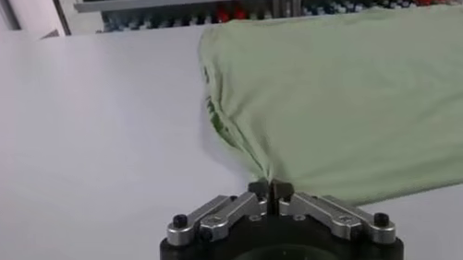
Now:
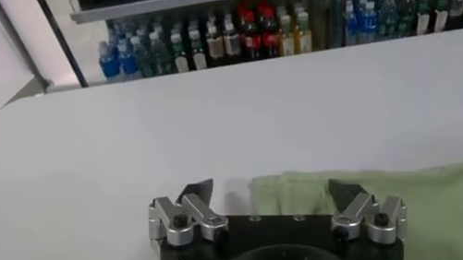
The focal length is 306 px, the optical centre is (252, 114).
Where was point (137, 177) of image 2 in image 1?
[128, 64]
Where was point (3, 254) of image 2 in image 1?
[55, 86]
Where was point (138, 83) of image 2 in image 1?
[131, 32]
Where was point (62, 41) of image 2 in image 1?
[65, 24]
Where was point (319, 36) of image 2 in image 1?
hidden
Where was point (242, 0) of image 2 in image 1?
[221, 5]
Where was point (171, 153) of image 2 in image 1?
[148, 57]
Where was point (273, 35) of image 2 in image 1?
hidden
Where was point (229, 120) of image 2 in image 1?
[185, 46]
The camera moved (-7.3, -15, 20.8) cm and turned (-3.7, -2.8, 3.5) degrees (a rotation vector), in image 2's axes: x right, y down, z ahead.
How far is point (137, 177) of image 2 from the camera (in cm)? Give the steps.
Match in image 1: (128, 64)
Lens distortion: small
Without the rotation = (128, 64) rotated by (3.7, 2.8, -3.5) degrees = (140, 52)
Disparity in y = 52 - 177 = -125 px
Pixels from centre = 52 - 114 = -62 px
Depth = (focal length * move down - pixels from centre * move ahead) / disparity = (306 * (-15) - (-62) * 20.8) / (-125) = (-4590 - (-1289.6)) / (-125) = -3300.4 / (-125) = 26.4 cm
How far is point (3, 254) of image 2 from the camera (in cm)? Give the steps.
Match in image 1: (55, 86)
Lens distortion: small
Without the rotation = (55, 86) rotated by (3.7, 2.8, -3.5) degrees = (72, 78)
Disparity in y = 78 - 254 = -176 px
Pixels from centre = 78 - 114 = -36 px
Depth = (focal length * move down - pixels from centre * move ahead) / disparity = (306 * (-15) - (-36) * 20.8) / (-176) = (-4590 - (-748.8)) / (-176) = -3841.2 / (-176) = 21.8 cm
